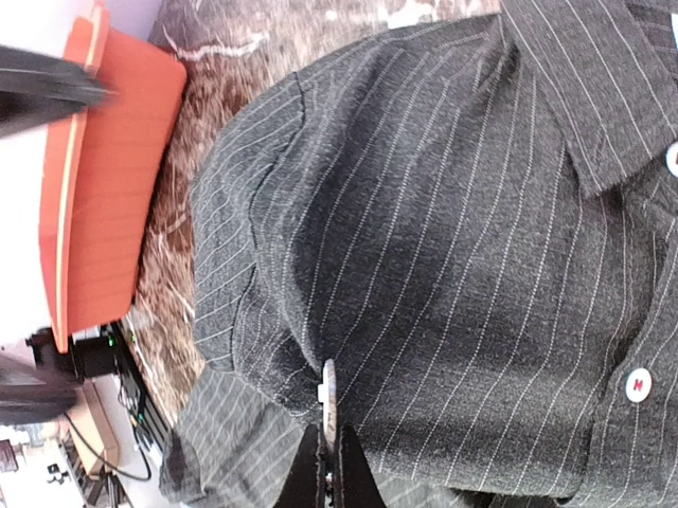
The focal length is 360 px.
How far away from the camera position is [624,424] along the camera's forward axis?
0.253ft

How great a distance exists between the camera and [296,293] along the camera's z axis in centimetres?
12.5

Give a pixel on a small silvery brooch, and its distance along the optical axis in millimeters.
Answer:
[328, 389], 95 millimeters

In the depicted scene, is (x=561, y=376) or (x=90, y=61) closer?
(x=561, y=376)

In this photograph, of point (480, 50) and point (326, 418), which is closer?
point (326, 418)

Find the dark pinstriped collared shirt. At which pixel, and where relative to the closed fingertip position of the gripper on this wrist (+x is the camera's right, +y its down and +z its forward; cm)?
(445,265), offset (4.0, -4.8, 2.9)

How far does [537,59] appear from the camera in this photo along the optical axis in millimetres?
102

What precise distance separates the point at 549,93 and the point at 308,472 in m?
0.135

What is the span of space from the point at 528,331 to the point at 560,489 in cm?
5.5

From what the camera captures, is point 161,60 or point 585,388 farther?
point 161,60

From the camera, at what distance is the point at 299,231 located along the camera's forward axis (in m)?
0.129

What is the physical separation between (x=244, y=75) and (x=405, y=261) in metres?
0.205

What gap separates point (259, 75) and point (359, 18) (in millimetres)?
90

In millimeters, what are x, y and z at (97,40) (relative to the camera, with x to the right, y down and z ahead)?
(-171, -159, 199)

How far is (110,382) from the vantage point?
543mm

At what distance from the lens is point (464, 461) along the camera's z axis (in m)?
0.097

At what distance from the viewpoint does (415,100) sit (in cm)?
13.5

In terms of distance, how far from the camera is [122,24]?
0.359m

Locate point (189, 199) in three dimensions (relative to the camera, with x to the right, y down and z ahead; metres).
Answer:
(-0.124, -0.049, 0.304)
